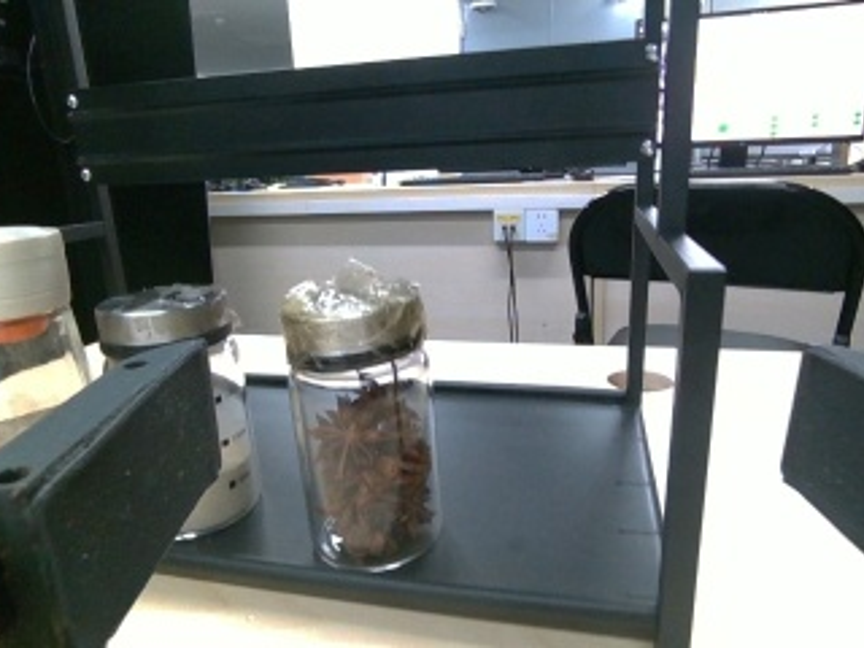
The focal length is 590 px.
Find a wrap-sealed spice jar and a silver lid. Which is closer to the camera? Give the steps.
Wrap-sealed spice jar: at (352, 317), depth: about 21.6 cm
Silver lid: at (168, 314), depth: about 25.5 cm
Comparison: 21.6 < 25.5
Closer: wrap-sealed spice jar
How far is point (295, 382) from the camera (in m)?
0.23
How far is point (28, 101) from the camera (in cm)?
146.2
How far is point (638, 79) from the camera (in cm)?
33.7
